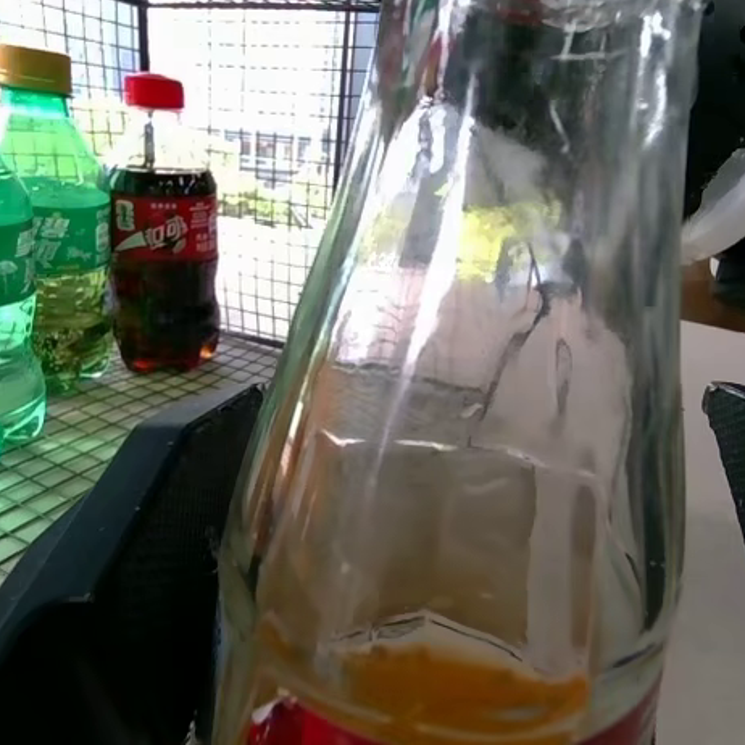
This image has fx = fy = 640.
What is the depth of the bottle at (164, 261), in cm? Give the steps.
Real size ≈ 15.4 cm
Opposite edges: (158, 74), (168, 367)
Size in the image = sqrt((168 - 158)^2 + (367 - 74)^2) = 293 px
Depth = focal length * real size / size in the image = 640 * 15.4 / 293 = 33.6 cm
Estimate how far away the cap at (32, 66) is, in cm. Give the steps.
Real size ≈ 1.8 cm
Opposite edges: (29, 90), (35, 48)
Size in the image = sqrt((35 - 29)^2 + (90 - 48)^2) = 42 px
Depth = focal length * real size / size in the image = 640 * 1.8 / 42 = 27.4 cm
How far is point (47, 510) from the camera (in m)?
0.234
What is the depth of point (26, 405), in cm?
26.3
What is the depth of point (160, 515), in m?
0.063
